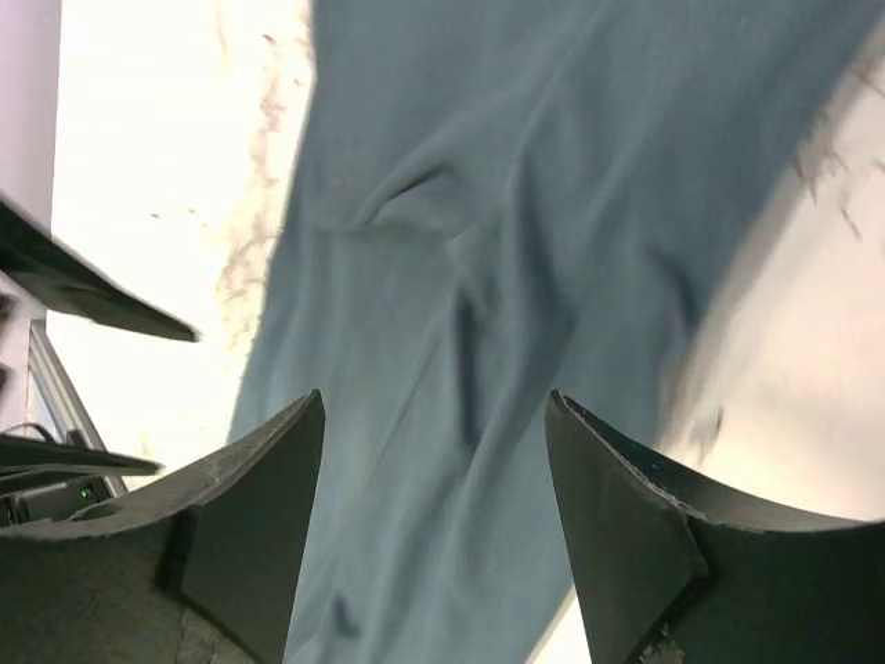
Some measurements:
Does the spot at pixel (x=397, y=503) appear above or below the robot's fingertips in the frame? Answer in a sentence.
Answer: In the frame, the spot at pixel (x=397, y=503) is below the robot's fingertips.
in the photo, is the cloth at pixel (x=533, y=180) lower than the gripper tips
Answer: No.
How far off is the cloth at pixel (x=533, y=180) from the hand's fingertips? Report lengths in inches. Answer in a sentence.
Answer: The cloth at pixel (x=533, y=180) sits 3.9 in from the gripper's fingertips.
